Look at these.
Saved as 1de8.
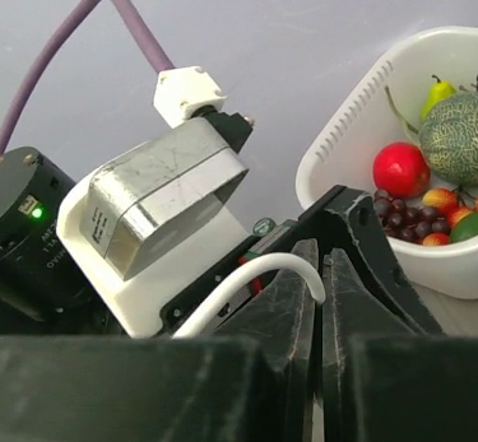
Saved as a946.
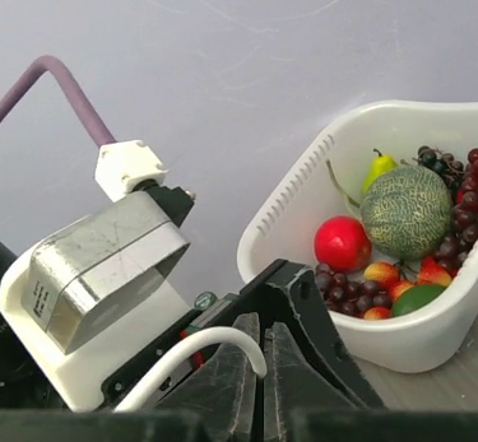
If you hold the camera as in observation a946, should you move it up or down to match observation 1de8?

down

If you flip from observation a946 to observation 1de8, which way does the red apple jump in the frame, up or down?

up

